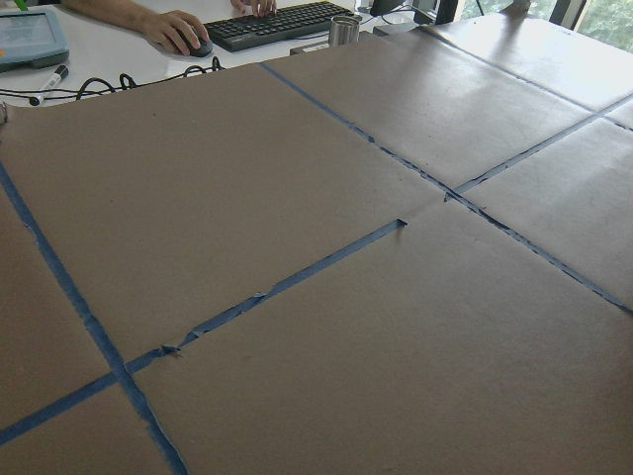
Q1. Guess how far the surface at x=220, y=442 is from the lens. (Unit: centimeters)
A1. 30.2 centimeters

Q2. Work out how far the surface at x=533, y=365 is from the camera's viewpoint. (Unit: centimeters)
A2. 37.4 centimeters

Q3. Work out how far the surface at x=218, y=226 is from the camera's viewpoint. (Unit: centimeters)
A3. 45.4 centimeters

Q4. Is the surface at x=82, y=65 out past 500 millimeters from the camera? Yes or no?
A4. Yes

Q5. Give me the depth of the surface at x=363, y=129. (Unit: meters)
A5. 0.625 meters

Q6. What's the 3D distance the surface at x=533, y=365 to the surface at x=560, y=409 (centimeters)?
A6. 3.8 centimeters

